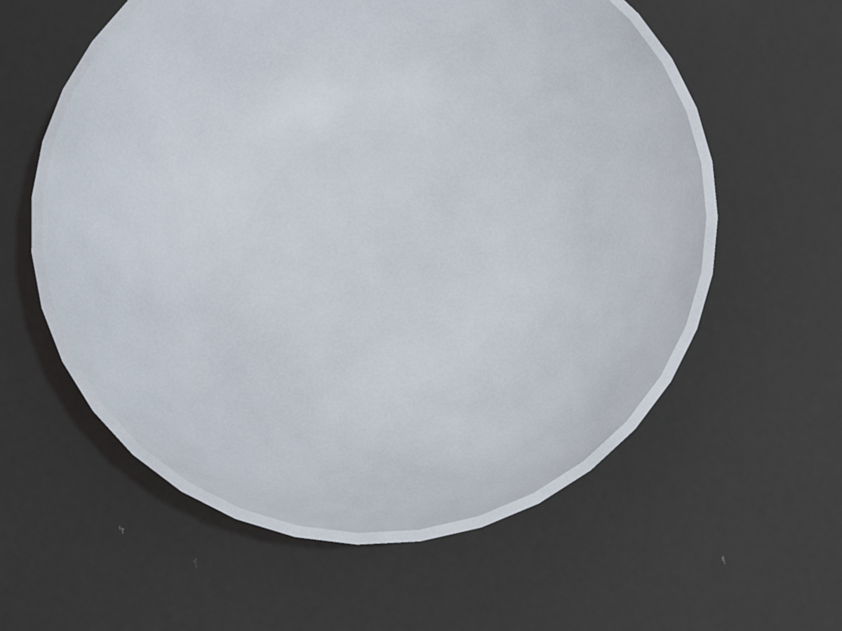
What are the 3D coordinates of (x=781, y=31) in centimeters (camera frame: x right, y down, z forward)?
(10.9, -8.6, 65.0)

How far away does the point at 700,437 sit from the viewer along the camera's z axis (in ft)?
2.008

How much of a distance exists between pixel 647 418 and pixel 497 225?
0.234 feet

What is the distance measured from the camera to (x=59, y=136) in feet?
1.953

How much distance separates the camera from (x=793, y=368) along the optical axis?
0.618 metres

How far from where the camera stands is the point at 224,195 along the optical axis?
0.631 metres

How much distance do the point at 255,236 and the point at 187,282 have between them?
0.080 feet

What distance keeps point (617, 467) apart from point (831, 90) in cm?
13.3

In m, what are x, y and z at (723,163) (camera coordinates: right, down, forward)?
(0.089, -0.045, 0.637)

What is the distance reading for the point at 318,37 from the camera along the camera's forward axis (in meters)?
0.634

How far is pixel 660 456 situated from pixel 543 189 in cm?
8.5

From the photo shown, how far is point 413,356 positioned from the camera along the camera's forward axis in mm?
616

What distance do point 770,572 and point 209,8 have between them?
22.6 centimetres

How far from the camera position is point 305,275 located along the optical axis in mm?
624

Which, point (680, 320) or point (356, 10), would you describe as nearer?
point (680, 320)

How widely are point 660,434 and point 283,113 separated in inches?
5.73

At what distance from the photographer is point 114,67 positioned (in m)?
0.608

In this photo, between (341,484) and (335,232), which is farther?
(335,232)

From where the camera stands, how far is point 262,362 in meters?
0.616

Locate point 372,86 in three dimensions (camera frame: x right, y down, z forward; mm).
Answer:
(-14, -68, 640)
